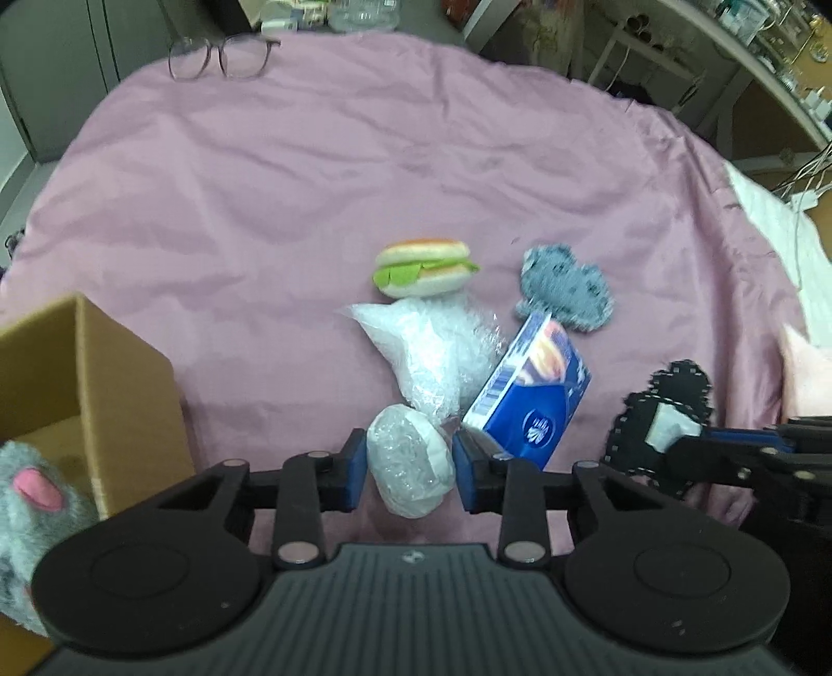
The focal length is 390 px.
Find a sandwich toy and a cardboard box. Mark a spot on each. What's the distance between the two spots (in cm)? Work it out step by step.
Sandwich toy: pixel (420, 268), depth ~ 19.6 cm
Cardboard box: pixel (88, 393), depth ~ 8.9 cm
Offset across the image ~ 11.8 cm
Depth offset = 19.6 - 8.9 = 10.7 cm
Straight-line distance = sqrt(offset across the image**2 + depth offset**2) = sqrt(11.8**2 + 10.7**2) = 15.9 cm
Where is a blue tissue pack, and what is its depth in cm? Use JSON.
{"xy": [521, 414], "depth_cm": 17.1}
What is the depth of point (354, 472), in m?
0.106
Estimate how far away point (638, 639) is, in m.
0.035
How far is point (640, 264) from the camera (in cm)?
27.1
